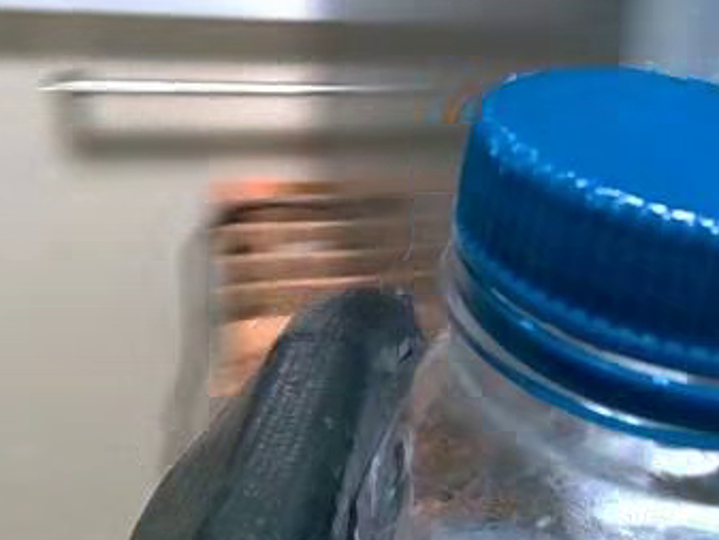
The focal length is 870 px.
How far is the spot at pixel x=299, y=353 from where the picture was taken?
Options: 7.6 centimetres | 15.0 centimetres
7.6 centimetres
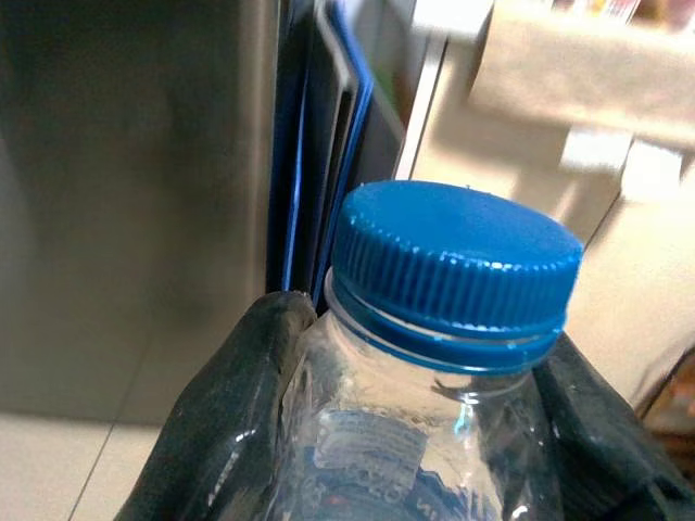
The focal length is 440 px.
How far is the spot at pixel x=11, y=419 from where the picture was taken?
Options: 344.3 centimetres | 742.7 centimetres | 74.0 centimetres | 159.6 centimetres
74.0 centimetres
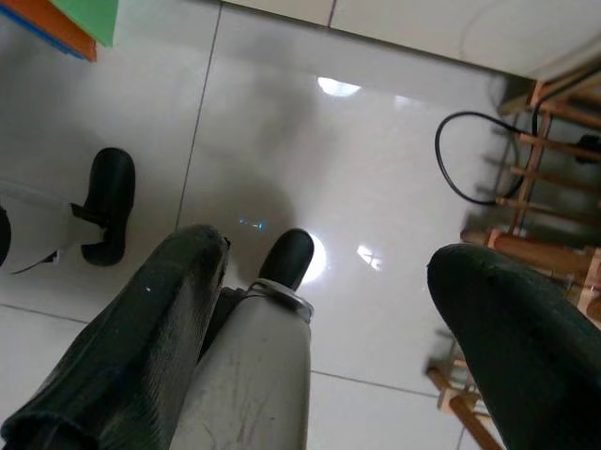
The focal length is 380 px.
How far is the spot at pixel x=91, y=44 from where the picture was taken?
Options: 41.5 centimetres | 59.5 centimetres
59.5 centimetres
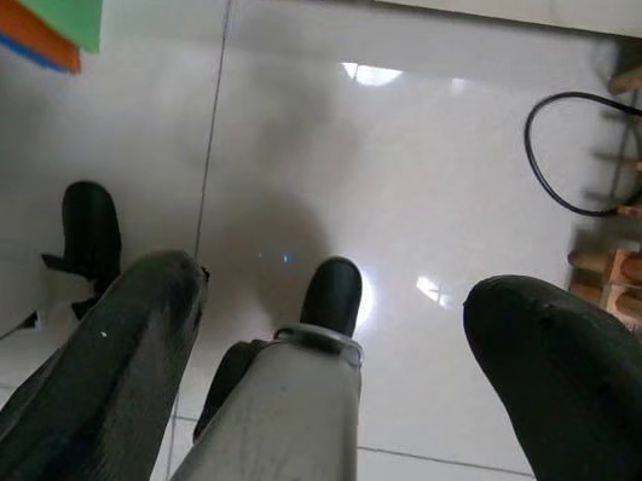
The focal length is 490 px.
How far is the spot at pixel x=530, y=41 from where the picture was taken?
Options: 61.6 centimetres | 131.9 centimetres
61.6 centimetres
